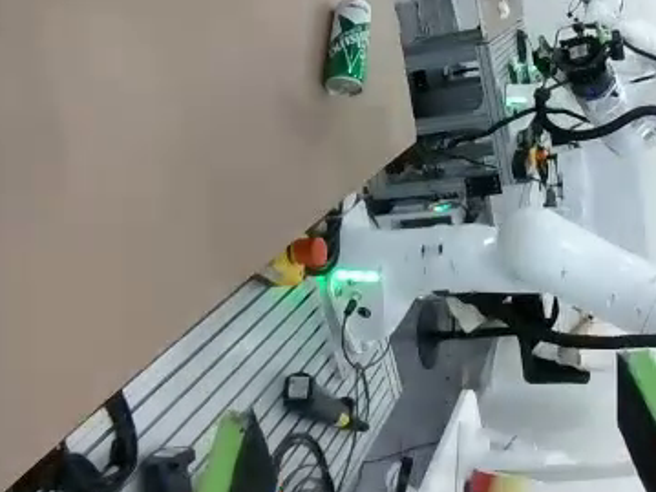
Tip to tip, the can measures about 120 mm.
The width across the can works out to 56 mm.
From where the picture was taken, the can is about 801 mm away.
